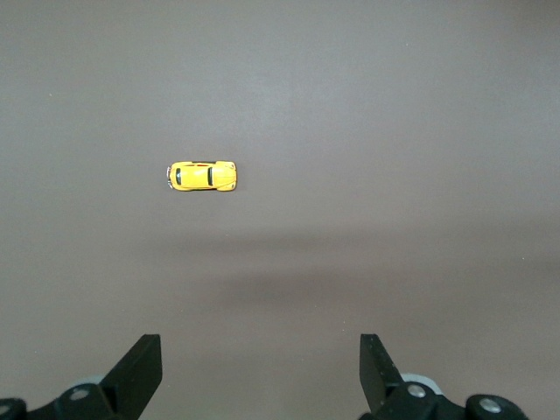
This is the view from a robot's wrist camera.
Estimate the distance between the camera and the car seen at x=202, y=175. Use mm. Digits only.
531
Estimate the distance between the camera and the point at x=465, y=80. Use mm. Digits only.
545
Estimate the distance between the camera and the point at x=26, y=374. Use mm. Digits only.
609
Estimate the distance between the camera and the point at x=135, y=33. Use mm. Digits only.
520
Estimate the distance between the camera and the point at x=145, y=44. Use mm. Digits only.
523
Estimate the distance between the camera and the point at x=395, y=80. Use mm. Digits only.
541
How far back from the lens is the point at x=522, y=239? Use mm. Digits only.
593
